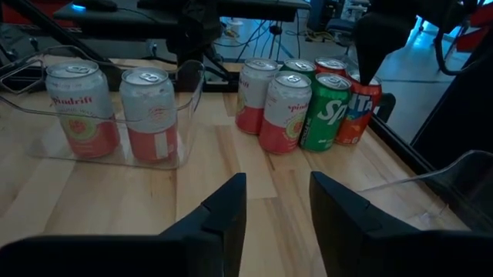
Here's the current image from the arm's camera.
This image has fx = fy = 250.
If the photo were cut vertically halfway between the red-and-white soda can @ <259, 69> and the red can @ <367, 93>, would the red can @ <367, 93> be on the right or left piece?

Right.

Asked to hand over the right-hand one of the two as seen in the picture, which would you give, the red-and-white soda can @ <259, 69> or the red can @ <367, 93>?

The red can.

The green can @ <331, 92> should sit in the middle of the final image. Trimming is not allowed, only adding canvas: which side, right or left?

Right.

